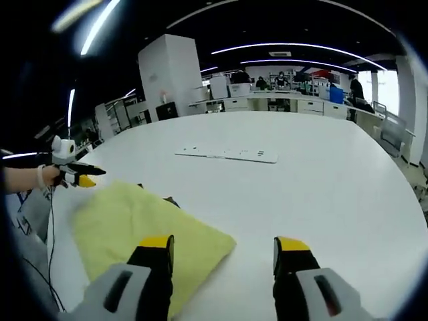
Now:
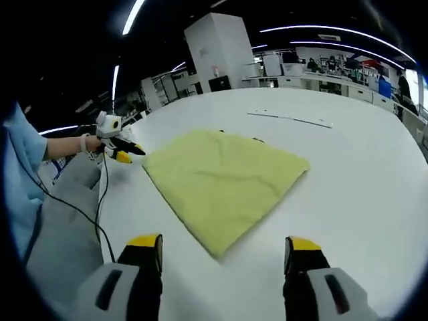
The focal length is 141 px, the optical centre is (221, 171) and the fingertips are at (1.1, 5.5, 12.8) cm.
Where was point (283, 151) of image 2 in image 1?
[198, 221]
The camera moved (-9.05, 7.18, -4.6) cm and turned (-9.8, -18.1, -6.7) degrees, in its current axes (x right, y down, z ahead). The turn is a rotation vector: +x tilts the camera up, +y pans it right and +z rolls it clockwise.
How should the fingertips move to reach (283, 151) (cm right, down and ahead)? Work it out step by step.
Match in image 1: (198, 221)
Lens distortion: too large to triangulate
Depth by eye ≈ 23.9 cm
Right of the camera ≈ 11.2 cm
Down from the camera ≈ -3.7 cm
From the fingertips = (right, down, depth) − fingertips = (11.2, -3.7, 23.9) − (1.1, 5.5, 12.8) = (10.1, -9.2, 11.1) cm
Between the fingers? no
